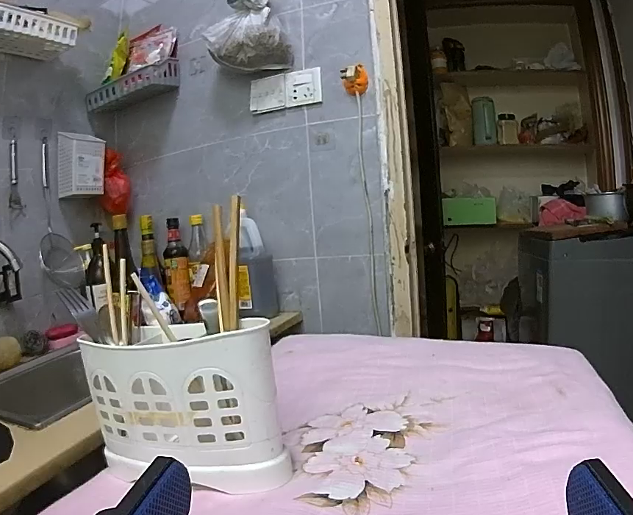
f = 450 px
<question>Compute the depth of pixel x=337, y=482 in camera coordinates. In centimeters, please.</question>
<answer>around 31.3 centimeters</answer>
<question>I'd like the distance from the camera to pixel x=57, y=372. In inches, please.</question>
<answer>around 27.6 inches</answer>
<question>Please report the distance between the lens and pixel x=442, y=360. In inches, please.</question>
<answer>around 22.2 inches</answer>
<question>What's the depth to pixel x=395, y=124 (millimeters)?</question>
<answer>around 930 millimeters</answer>
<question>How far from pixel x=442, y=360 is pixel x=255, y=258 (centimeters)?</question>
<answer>around 50.1 centimeters</answer>
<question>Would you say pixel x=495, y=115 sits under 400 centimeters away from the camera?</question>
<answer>yes</answer>
